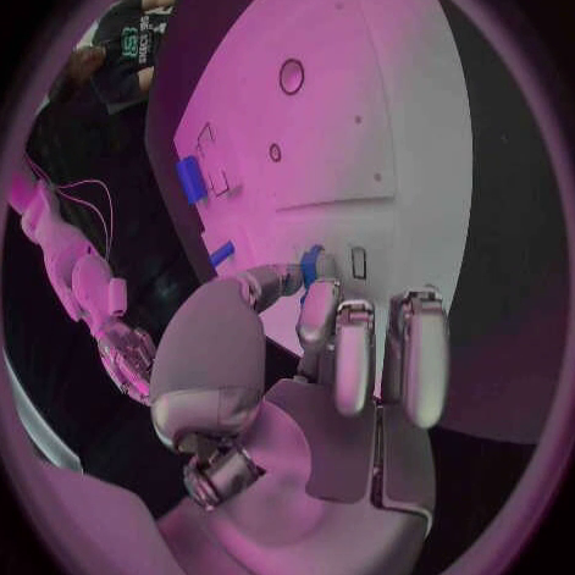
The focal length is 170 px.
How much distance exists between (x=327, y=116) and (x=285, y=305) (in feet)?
0.614

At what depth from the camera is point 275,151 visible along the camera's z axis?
0.120m

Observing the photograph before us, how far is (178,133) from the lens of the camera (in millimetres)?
206

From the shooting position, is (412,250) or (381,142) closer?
(381,142)

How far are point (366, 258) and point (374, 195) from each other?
3.9cm

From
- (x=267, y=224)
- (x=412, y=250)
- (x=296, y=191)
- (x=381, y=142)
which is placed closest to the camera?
(x=381, y=142)

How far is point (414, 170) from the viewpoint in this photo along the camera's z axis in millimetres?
71

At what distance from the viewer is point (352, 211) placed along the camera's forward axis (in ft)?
0.359

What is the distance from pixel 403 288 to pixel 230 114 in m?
0.207

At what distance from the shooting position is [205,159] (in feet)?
0.550

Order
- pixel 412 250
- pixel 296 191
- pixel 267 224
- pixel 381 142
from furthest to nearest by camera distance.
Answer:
pixel 267 224 > pixel 296 191 > pixel 412 250 > pixel 381 142

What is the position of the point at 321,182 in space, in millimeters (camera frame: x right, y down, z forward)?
(25, -61, 109)

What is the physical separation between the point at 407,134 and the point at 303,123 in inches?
2.72

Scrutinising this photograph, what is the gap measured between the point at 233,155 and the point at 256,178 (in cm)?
4.0

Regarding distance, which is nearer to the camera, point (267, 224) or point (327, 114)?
point (327, 114)

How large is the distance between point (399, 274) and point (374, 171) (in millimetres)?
62

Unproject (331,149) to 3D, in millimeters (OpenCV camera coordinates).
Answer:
(29, -73, 93)

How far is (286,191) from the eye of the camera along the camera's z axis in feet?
0.436

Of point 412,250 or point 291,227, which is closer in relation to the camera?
point 412,250

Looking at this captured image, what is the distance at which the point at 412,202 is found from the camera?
0.081m

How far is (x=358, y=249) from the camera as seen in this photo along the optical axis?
0.389 ft

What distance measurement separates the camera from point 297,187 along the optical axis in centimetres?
12.4

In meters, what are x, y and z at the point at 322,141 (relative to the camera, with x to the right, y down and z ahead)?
(0.024, -0.079, 0.093)
